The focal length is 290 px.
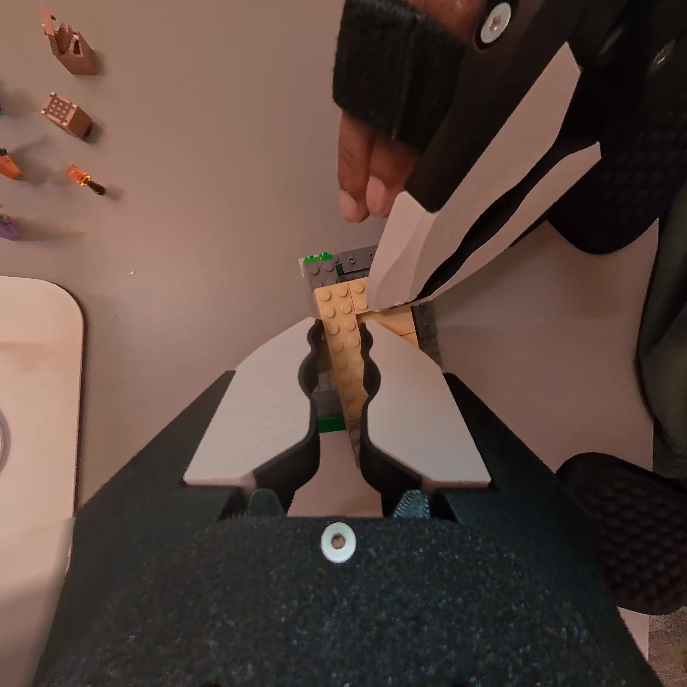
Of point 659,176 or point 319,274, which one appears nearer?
point 319,274

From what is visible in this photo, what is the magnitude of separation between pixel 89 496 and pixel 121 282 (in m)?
0.16

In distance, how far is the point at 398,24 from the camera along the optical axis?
0.215 ft

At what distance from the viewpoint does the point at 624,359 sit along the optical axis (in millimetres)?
274

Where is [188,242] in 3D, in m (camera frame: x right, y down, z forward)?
(-0.115, -0.075, 0.213)

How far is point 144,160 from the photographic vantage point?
8.09 inches

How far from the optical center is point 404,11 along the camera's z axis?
6.4 centimetres

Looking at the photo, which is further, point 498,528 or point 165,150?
point 165,150

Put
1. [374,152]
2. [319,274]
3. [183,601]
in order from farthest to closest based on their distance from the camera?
[319,274] → [374,152] → [183,601]

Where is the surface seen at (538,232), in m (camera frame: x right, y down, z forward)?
(0.172, -0.098, 0.254)

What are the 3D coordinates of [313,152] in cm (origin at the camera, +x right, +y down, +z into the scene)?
(-2.3, -14.7, 22.2)

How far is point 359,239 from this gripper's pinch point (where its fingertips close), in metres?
0.12

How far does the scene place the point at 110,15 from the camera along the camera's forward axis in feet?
0.65

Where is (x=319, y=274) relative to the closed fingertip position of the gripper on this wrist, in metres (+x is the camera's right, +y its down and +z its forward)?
(-0.012, -0.028, 0.013)

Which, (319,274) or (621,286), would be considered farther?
(621,286)

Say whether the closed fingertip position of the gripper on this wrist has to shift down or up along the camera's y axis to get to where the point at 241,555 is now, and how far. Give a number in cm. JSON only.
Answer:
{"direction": "down", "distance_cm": 4.4}

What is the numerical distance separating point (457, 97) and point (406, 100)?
0.01m

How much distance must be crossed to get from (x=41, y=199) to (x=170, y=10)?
16.0cm

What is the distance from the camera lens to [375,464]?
0.232 ft

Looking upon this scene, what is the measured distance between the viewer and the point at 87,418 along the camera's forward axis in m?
0.21

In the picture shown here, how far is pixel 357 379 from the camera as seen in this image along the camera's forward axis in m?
0.14

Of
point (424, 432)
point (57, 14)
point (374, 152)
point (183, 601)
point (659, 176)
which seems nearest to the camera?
point (183, 601)

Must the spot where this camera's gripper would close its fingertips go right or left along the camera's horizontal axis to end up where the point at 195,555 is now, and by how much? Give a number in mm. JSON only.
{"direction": "left", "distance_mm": 23}

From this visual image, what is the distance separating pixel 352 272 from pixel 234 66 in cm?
17.2

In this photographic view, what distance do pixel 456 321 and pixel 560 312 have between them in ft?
0.33

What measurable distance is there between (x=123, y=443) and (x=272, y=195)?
0.22 meters

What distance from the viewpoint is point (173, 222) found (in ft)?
0.69
